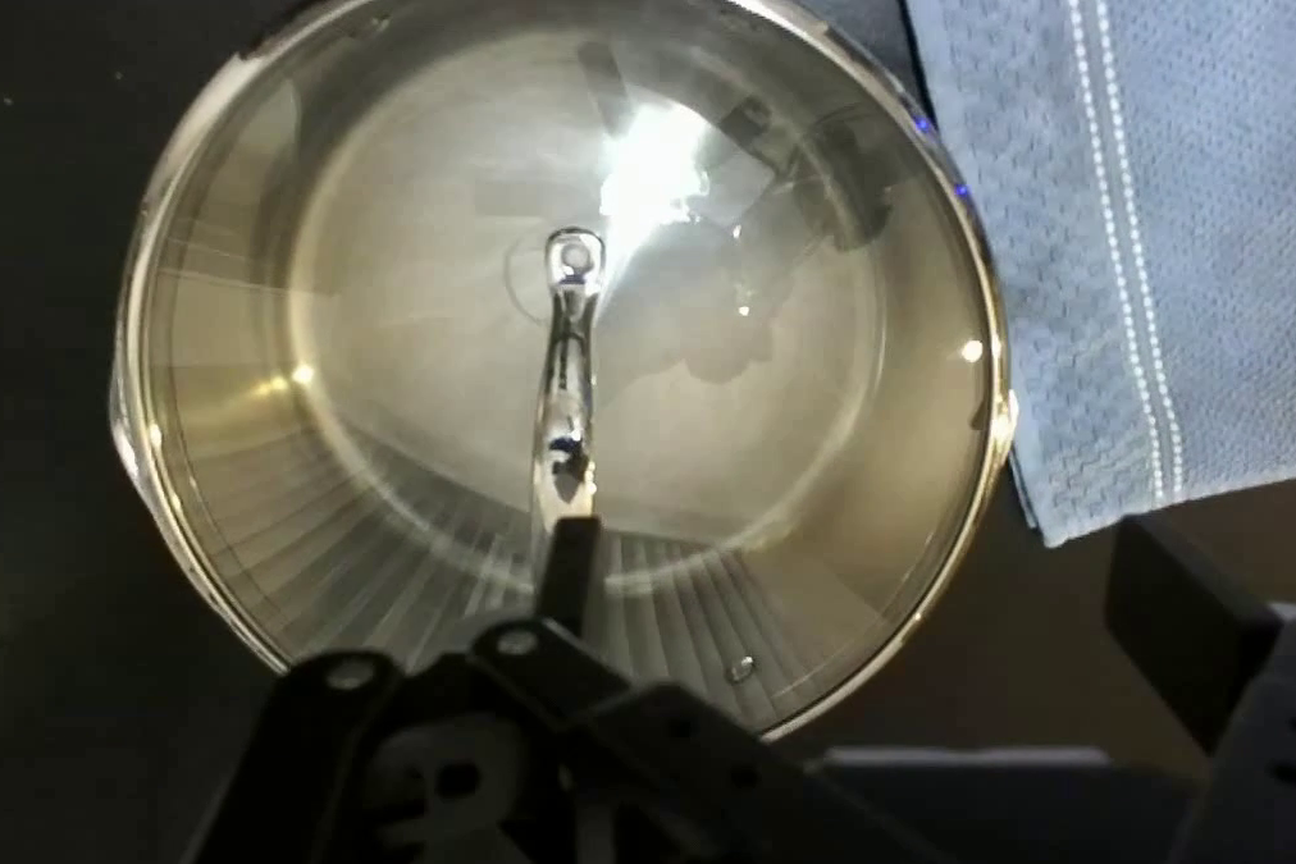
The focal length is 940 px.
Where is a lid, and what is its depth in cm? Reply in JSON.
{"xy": [438, 129], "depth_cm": 34.7}
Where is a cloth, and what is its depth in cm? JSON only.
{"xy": [1228, 155], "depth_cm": 35.9}
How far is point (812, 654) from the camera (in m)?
0.331
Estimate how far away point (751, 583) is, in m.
0.393
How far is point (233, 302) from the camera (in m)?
0.321
